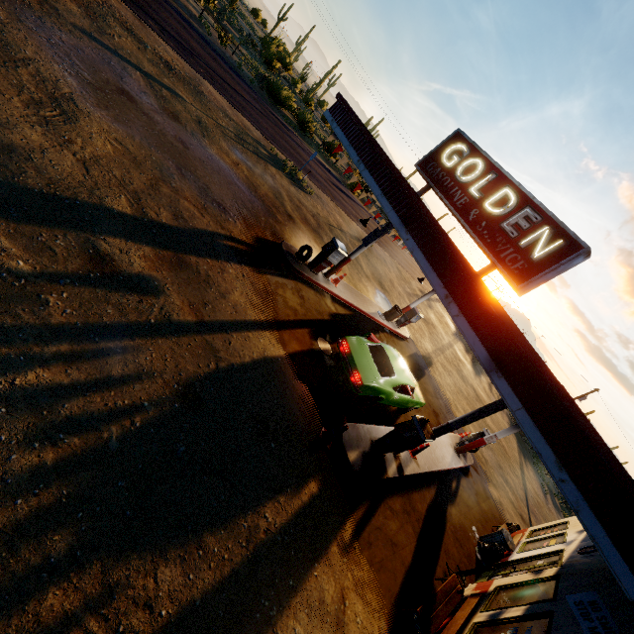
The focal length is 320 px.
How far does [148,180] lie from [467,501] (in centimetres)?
1550

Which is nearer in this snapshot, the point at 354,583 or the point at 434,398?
the point at 354,583

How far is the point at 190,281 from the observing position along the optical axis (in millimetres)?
7109

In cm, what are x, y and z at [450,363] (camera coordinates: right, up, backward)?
(1077, -372, -2562)

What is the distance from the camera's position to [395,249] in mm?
35812

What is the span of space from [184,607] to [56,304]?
4.37 meters

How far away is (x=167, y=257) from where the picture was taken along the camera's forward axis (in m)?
6.98

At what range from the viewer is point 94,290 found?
5195 mm

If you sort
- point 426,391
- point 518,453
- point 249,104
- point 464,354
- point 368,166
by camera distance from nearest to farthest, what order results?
point 368,166
point 426,391
point 249,104
point 518,453
point 464,354

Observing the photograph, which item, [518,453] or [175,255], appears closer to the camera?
[175,255]

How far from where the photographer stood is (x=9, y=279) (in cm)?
432

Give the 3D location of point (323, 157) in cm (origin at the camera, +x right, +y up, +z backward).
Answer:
(66, 1645, -3259)

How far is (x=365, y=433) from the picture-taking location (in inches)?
351

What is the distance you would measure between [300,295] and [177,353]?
5.87 m

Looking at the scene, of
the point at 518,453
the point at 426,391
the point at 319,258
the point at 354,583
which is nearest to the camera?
the point at 354,583

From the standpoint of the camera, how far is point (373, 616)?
5.93 m

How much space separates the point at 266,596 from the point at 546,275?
8056 mm

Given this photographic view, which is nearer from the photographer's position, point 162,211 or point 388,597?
point 388,597

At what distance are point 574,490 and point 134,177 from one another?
33.6 ft

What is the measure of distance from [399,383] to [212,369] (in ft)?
20.2

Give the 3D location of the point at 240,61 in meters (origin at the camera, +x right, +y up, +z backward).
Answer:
(-6.23, 20.71, -25.73)

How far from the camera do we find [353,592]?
19.1 feet

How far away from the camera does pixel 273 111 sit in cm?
2570
